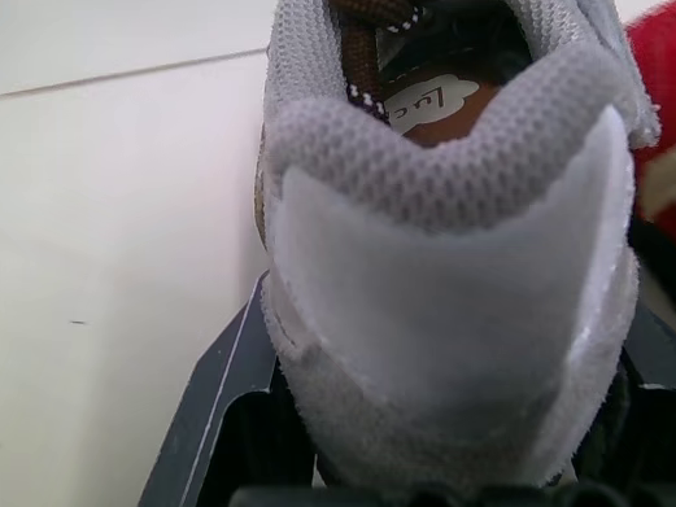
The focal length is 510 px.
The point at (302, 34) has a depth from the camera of 6.5cm.
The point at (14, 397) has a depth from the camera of 10.3cm.
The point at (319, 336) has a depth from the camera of 5.5cm.
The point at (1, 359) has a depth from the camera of 10.9cm.
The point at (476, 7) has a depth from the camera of 7.4cm.
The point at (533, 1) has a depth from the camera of 6.6cm.
